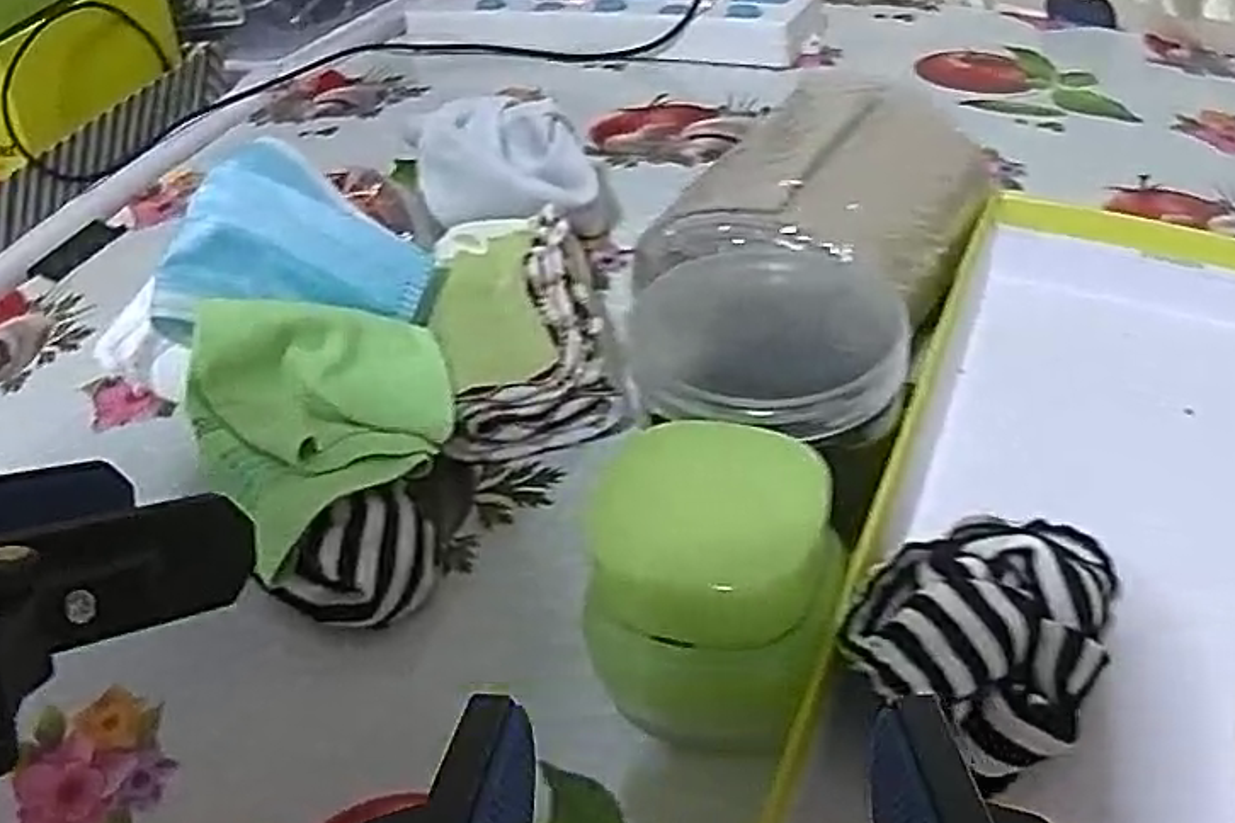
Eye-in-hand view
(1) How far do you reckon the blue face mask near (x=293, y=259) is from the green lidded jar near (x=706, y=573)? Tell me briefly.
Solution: Just about 18.4 cm.
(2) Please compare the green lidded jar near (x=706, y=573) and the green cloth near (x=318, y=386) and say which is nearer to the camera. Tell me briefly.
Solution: The green lidded jar is nearer the lens.
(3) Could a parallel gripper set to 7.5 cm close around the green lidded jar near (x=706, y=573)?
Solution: Yes.
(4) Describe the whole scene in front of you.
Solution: A table with a white cloth printed with flowers and vegetables holds several bundled fabrics, a light blue pleated mask, a green lidded jar and a clear plastic container. A white tray with a yellow rim is on the right with a striped bundle in it. Dark gripper parts show along the bottom and left edges, and a black cable runs across the back.
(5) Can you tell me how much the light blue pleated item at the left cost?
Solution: No, I can't tell its price.
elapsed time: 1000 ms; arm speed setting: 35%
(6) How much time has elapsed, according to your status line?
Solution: The elapsed time is 1000 ms.
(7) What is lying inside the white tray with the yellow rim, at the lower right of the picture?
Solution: A bundled-up striped cloth, possibly socks
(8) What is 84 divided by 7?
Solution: 12
